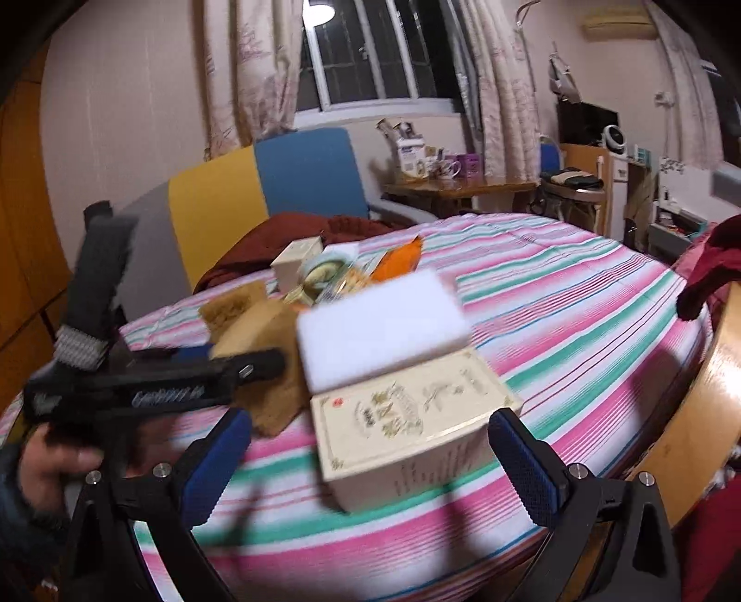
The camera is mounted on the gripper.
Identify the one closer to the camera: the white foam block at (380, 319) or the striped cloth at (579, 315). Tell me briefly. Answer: The white foam block sits closer.
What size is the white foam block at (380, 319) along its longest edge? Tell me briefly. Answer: 10.0 centimeters end to end.
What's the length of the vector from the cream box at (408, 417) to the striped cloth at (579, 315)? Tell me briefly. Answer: Just about 23.9 centimeters.
